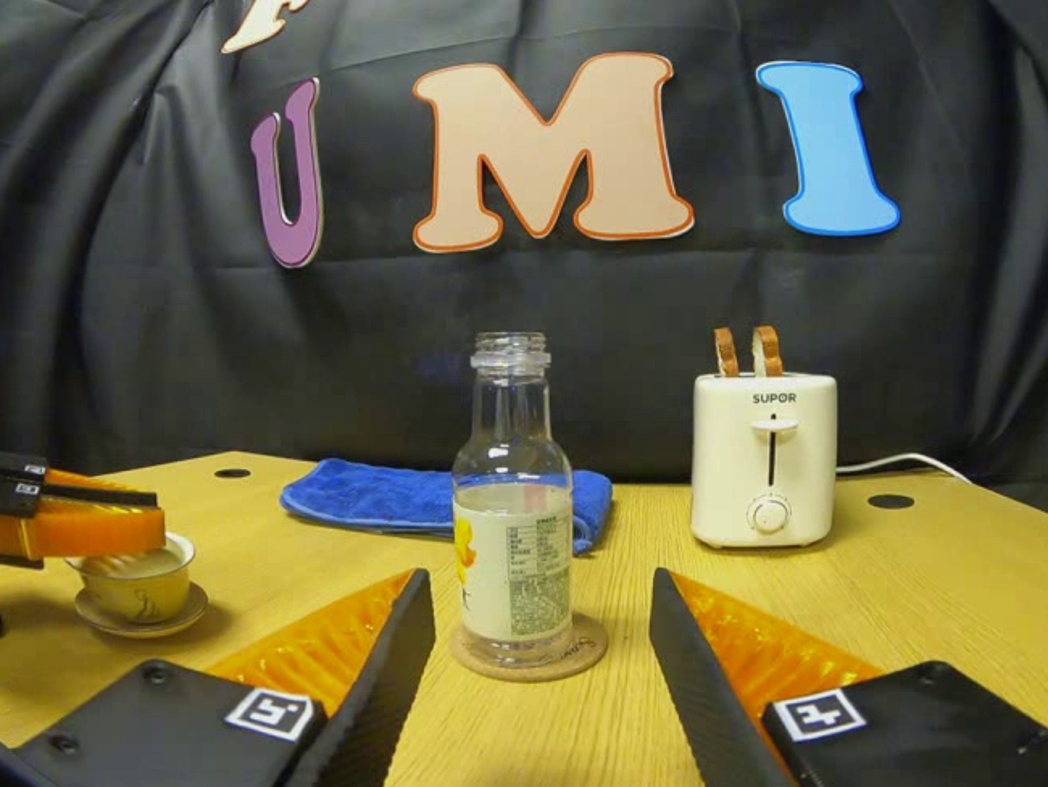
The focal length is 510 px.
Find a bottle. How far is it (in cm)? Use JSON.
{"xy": [510, 520], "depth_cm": 22.3}
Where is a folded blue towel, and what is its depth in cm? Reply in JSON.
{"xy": [374, 492], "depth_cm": 48.8}
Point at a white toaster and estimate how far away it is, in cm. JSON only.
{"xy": [761, 457], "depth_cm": 37.8}
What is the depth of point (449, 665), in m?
0.23
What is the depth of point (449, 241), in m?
0.67
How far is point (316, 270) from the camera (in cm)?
72.1
